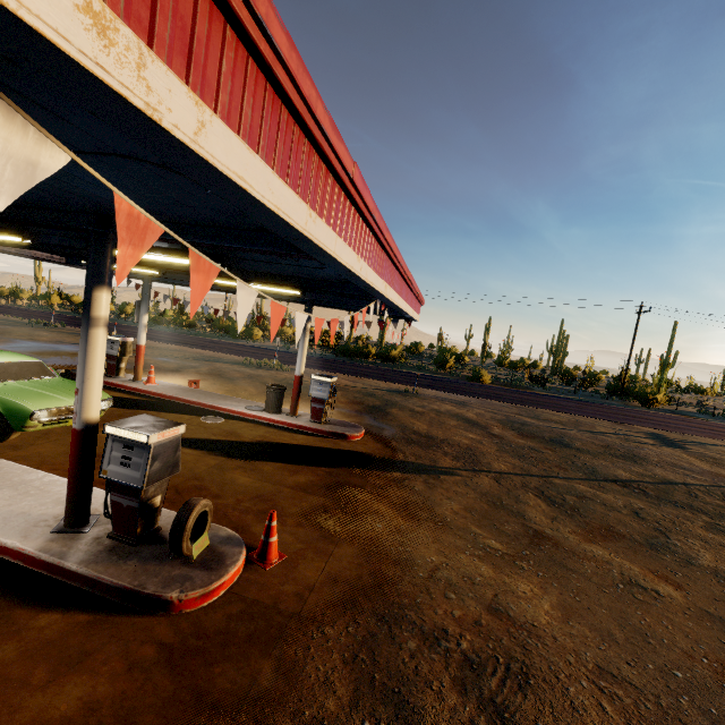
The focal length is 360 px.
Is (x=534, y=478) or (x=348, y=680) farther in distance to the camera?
(x=534, y=478)

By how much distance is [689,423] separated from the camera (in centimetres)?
2294

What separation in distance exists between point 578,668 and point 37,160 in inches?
243

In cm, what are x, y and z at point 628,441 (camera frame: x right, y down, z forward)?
(1124, 333, 1534)

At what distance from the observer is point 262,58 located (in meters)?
1.72

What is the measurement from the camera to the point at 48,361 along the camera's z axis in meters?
15.1

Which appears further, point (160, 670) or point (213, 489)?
point (213, 489)

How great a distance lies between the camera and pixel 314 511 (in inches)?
266

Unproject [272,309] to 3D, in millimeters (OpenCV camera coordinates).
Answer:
(-762, -446, 3066)

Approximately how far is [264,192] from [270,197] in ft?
0.22

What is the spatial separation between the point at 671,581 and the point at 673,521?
9.67ft

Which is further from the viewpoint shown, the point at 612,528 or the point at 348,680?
the point at 612,528

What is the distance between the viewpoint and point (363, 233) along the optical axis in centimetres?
414

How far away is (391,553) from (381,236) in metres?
4.79

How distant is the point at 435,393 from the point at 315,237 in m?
18.5

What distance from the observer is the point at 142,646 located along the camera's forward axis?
140 inches

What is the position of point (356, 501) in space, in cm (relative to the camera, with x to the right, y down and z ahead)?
(-13, 282, 736)

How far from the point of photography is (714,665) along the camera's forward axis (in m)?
4.43

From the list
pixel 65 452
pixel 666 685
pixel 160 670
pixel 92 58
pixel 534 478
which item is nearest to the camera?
pixel 92 58

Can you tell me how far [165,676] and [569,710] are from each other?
153 inches

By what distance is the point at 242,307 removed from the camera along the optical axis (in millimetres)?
2637

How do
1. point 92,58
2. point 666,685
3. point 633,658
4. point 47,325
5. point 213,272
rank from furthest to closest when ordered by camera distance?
point 47,325 > point 633,658 > point 666,685 > point 213,272 > point 92,58

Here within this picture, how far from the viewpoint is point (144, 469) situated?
4.48 metres
